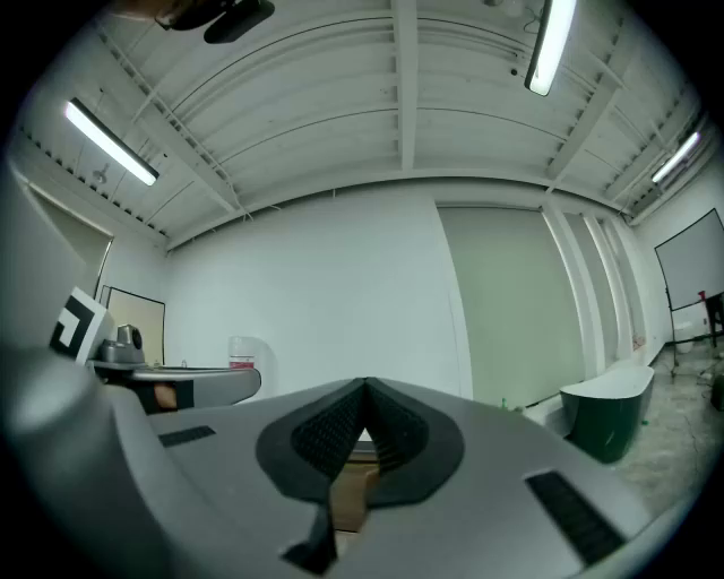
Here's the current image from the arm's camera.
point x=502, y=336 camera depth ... 1.18 meters
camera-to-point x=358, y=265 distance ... 1.37 meters
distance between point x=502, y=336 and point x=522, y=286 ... 0.54 meters
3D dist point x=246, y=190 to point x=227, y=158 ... 0.43 meters
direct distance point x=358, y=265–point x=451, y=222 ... 1.08 meters
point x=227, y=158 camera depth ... 1.15 meters
